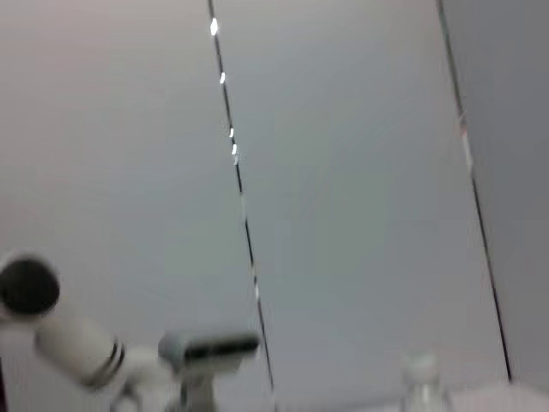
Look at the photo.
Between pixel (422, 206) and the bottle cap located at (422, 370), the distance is 18.4 inches.
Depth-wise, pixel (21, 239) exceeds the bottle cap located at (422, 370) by 14.5 inches.
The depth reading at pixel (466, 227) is 35.5 inches.
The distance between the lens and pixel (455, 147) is 35.6 inches.
